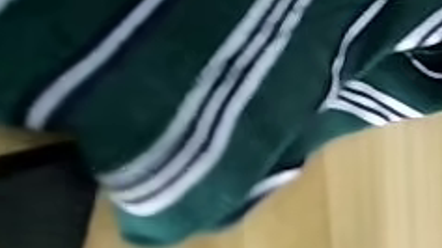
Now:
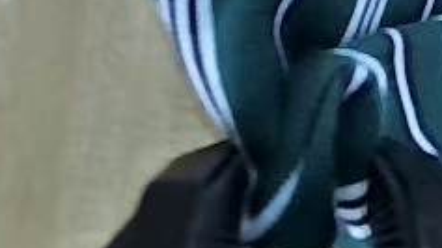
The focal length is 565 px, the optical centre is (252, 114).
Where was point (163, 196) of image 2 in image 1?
on the gripper
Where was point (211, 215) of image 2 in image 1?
on the gripper
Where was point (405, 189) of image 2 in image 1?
on the gripper
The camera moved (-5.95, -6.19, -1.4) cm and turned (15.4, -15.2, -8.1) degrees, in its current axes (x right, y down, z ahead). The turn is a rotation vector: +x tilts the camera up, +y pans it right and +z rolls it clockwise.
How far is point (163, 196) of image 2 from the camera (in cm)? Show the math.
Match in image 1: it moves with the camera, so can't triangulate
Estimated depth ≈ 7.3 cm
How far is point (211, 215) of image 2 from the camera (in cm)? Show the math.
Match in image 1: it moves with the camera, so can't triangulate
Estimated depth ≈ 7.2 cm
